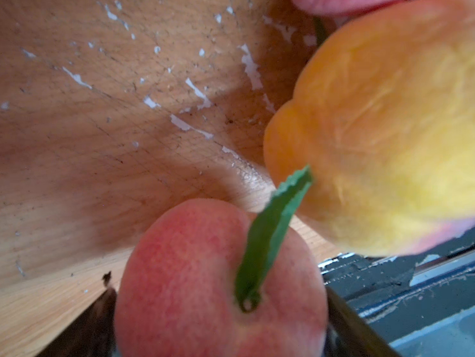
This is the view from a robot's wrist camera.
Which side would I find the yellow peach @ <397, 123> on relative to my fingers, left or right?
right
What's the move from fingertips to the pink peach @ <197, 291>, per gripper axis? I need it in millimeters. Roughly is fine. Count right and down and forward as positive.
[-3, -31, -19]
